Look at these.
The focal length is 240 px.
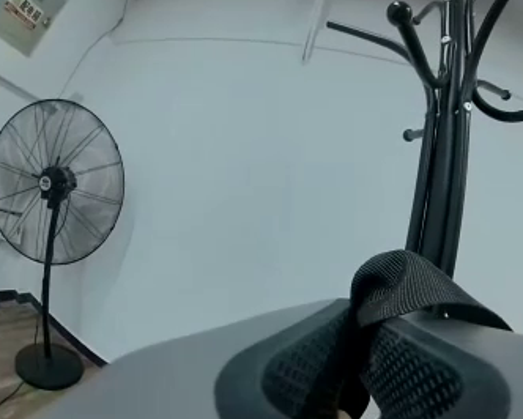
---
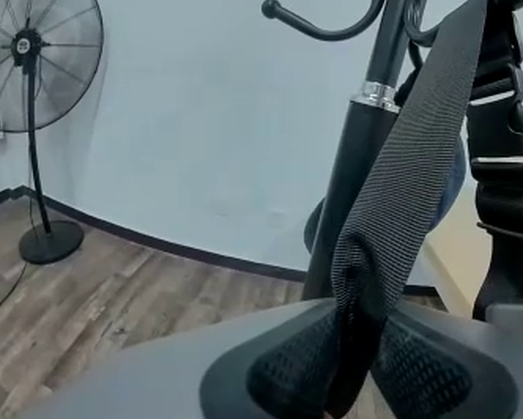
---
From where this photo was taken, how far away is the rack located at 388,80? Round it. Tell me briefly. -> Approximately 17 cm.
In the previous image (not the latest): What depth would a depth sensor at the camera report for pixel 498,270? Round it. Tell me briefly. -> It's 78 cm away.
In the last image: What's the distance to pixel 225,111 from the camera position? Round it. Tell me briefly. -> Estimated at 113 cm.
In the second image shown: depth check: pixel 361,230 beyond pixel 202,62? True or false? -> false
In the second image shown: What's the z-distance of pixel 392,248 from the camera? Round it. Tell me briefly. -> Around 8 cm.
